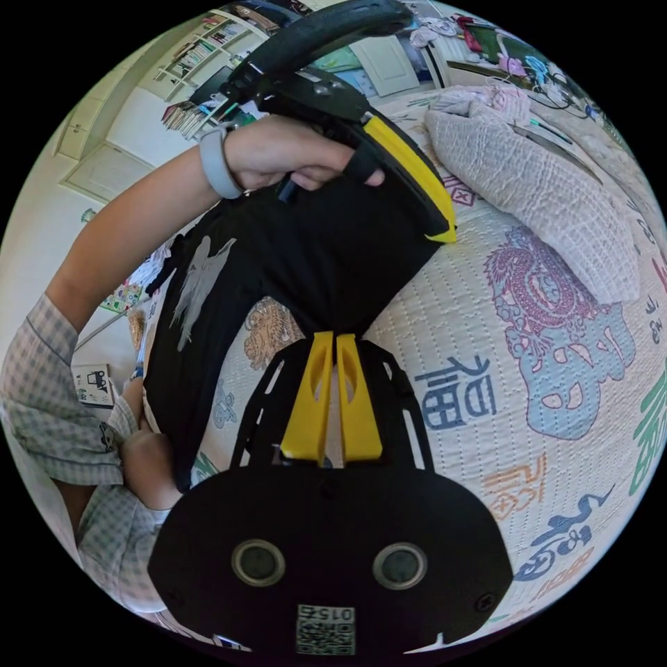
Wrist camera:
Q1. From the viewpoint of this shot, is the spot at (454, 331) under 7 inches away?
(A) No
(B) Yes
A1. B

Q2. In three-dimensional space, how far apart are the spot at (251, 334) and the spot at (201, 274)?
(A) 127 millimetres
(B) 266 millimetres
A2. B

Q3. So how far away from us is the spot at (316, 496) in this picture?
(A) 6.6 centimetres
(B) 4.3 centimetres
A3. B

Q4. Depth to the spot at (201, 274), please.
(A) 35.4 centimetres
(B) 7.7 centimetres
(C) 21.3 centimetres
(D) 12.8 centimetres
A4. A

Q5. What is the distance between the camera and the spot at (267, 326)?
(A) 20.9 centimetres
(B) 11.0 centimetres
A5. A

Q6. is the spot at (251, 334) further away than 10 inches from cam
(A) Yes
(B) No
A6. B

